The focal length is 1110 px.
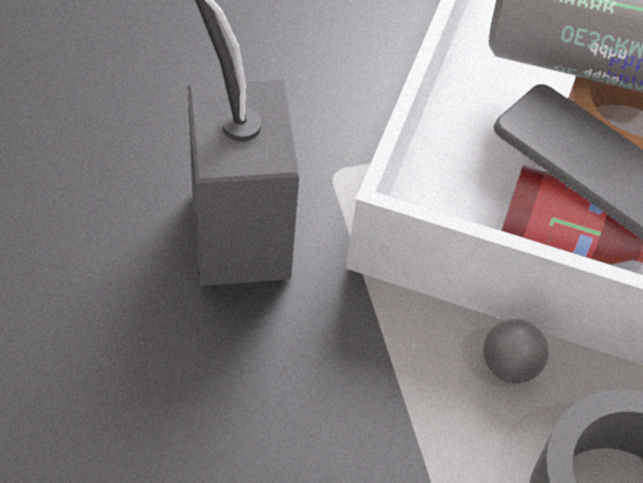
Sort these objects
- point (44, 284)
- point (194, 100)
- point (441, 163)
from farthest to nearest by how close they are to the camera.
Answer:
point (441, 163) → point (44, 284) → point (194, 100)

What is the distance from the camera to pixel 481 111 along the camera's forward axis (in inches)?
32.74

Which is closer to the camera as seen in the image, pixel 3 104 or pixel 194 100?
pixel 194 100

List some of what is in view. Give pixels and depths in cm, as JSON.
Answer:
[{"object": "bottle", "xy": [571, 222], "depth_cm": 72.1}, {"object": "ball", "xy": [515, 351], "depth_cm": 67.0}, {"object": "phone", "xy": [604, 167], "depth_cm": 72.5}]

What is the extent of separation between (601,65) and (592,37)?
22 millimetres

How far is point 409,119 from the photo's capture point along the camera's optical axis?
74.8 cm

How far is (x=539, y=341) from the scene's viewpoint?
67.5cm

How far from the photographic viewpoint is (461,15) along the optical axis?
883 mm

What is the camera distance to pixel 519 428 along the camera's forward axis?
0.68 meters

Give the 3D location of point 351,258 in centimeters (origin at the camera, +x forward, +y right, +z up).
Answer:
(73.1, 2.0, -1.1)

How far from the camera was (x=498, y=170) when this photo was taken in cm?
79.8

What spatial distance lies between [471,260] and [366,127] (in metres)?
0.17

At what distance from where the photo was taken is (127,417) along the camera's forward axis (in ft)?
2.19

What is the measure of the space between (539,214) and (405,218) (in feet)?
0.33

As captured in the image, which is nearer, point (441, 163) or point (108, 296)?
point (108, 296)

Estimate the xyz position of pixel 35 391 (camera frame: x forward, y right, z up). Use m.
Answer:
(0.672, -0.175, -0.092)

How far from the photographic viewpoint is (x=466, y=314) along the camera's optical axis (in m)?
0.73

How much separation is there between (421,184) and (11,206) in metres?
0.29
